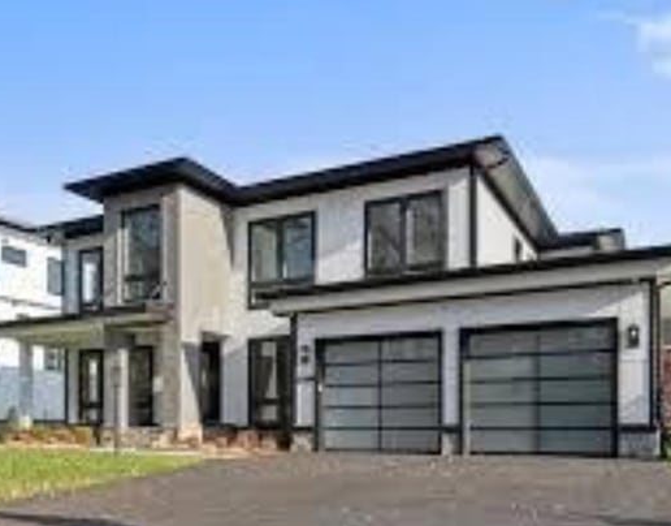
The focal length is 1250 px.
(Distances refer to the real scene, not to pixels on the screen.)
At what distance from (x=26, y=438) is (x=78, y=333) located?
3.74 meters

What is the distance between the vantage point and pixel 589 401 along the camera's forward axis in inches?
969

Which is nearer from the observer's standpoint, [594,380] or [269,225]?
[594,380]

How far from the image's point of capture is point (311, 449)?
92.3 ft

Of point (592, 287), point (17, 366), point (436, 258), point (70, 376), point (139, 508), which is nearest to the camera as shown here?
point (139, 508)

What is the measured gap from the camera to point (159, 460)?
76.4ft

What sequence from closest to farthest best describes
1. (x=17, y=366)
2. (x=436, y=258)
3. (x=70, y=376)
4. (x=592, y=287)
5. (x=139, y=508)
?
(x=139, y=508)
(x=592, y=287)
(x=436, y=258)
(x=70, y=376)
(x=17, y=366)

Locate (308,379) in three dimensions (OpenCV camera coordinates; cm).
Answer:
(-61, 266, 2855)

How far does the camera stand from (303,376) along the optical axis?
28.7 m

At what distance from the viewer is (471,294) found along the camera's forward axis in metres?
25.9

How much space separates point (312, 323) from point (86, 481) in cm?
1053

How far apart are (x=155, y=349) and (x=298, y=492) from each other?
54.6 ft

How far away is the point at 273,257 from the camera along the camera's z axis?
32420 millimetres

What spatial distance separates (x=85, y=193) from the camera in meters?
33.5

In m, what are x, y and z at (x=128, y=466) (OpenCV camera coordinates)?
(-3.53, 3.47, 21.31)

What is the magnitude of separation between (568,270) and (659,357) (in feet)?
8.00

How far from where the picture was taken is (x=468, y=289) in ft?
84.8

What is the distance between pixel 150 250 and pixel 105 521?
1860 centimetres

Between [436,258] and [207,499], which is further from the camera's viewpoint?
[436,258]

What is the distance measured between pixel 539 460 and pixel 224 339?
11630 mm

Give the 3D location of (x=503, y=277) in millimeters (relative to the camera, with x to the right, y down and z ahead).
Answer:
(3409, 302, 25249)

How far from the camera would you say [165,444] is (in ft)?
97.6

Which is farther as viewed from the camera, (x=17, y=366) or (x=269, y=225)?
(x=17, y=366)
